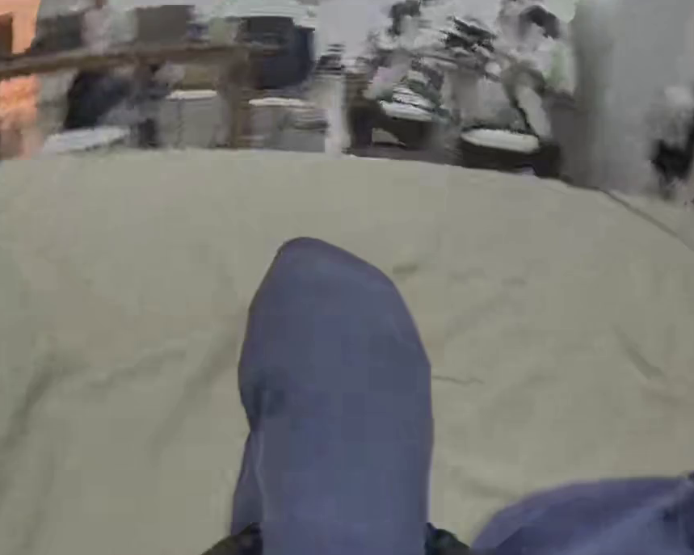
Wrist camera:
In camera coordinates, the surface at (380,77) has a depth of 11.9ft.
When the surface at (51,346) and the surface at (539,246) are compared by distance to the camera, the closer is the surface at (51,346).
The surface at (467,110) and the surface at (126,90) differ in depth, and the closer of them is the surface at (126,90).
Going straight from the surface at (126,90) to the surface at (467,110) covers 8.9ft.
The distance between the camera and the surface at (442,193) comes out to 2.8ft.
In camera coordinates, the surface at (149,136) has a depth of 8.9ft.
